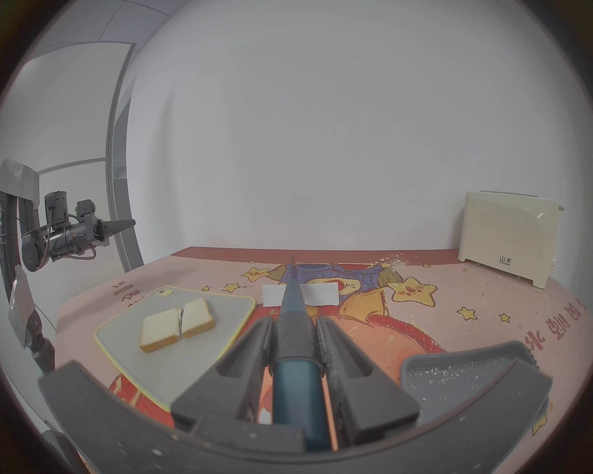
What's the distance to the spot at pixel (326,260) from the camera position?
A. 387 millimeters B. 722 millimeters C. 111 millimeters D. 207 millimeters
A

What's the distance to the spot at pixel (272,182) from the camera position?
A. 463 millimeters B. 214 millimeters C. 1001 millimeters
A

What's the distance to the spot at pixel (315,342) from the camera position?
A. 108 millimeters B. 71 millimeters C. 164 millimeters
B

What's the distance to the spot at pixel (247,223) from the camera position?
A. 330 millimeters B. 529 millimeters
B

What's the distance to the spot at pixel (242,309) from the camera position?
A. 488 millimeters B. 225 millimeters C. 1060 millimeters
B

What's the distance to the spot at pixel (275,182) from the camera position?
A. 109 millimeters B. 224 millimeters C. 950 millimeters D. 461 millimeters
D

